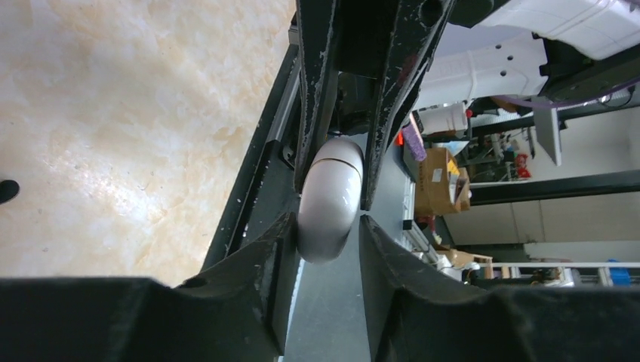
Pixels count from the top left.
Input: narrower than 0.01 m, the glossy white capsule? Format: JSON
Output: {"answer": false}
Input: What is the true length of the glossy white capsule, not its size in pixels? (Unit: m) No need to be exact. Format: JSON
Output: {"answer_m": 0.05}
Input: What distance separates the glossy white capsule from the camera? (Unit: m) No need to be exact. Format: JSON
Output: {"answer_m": 0.12}
